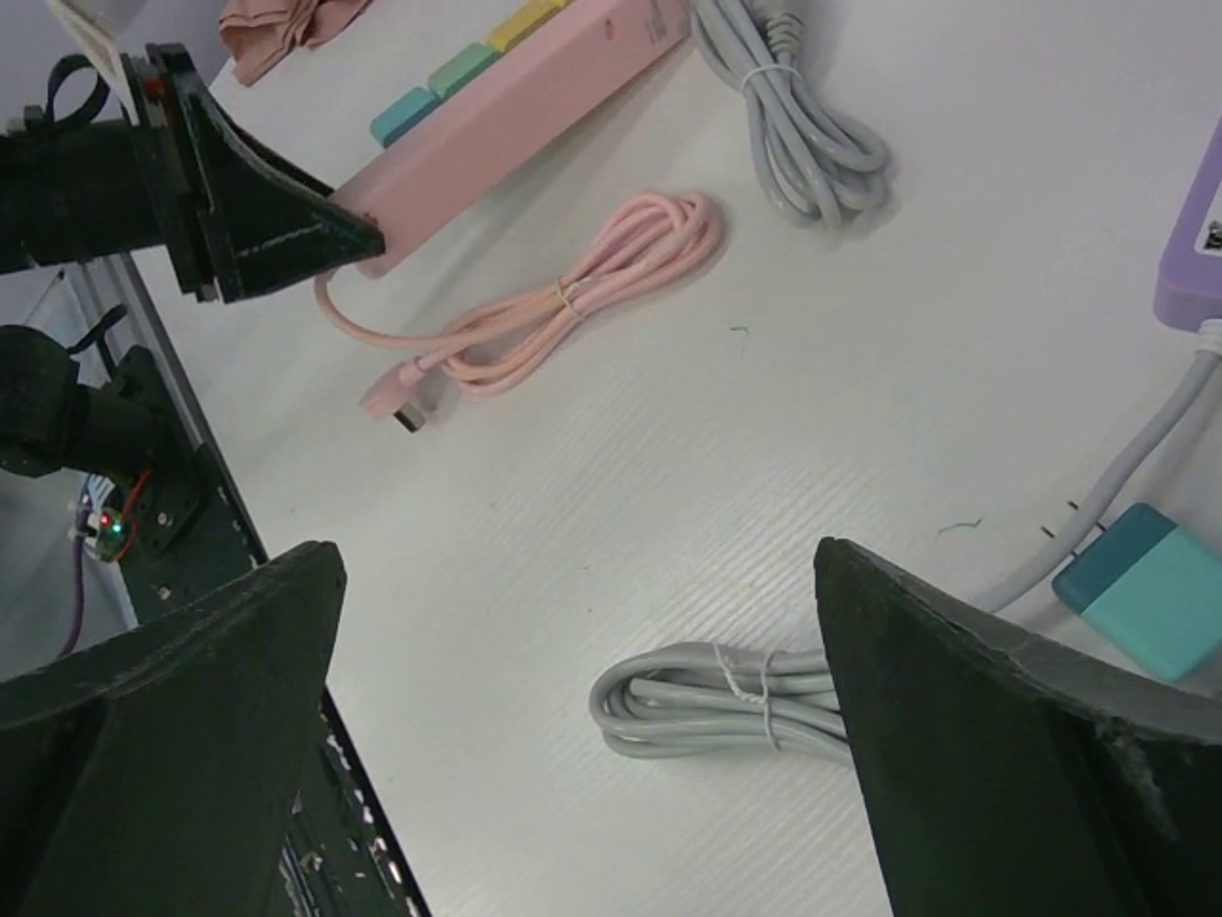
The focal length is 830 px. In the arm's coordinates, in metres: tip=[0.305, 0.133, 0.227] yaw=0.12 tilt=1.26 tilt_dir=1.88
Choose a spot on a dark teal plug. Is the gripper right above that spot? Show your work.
Dark teal plug: pixel (1150, 587)
Going straight down, the gripper lands at: (858, 652)
Offset right in the picture ~ 0.099 m
Offset up in the picture ~ 0.013 m
Picture right, in the arm's axes = (cos(yaw), sin(yaw)) = (cos(0.12), sin(0.12)) = (0.993, 0.120)
Picture up, in the arm's axes = (-sin(yaw), cos(yaw)) = (-0.120, 0.993)
Move = offset right * picture right + offset up * picture up = 0.099 * (0.993, 0.120) + 0.013 * (-0.120, 0.993) = (0.097, 0.025) m
Target = tip + move = (0.305, 0.133) + (0.097, 0.025) = (0.402, 0.158) m
Length of the move = sqrt(0.097**2 + 0.025**2) = 0.100 m
Lined up (within 0.02 m)? 0.100 >= 0.02, so no
